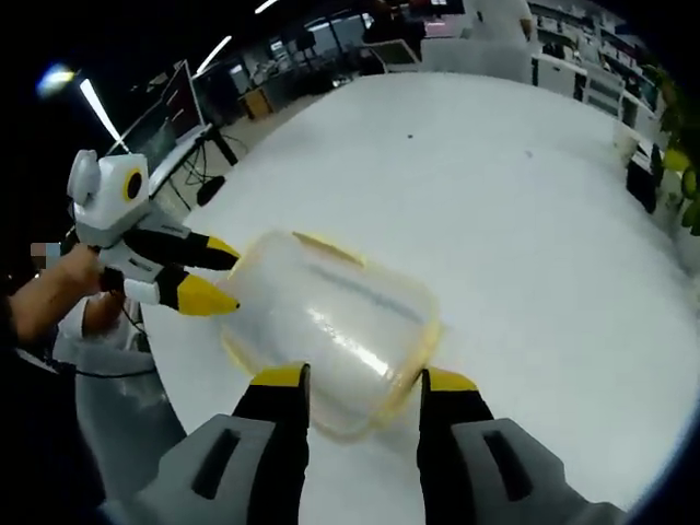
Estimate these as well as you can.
i need the depth for pixel 408,231
Give it in inches. Digits only.
=> 9.8
i need the depth for pixel 196,179
Give it in inches. Digits only.
=> 31.7
i need the depth for pixel 245,373
Give it in inches. Digits only.
=> 8.3
i need the depth for pixel 427,127
Give it in inches. Digits only.
=> 14.4
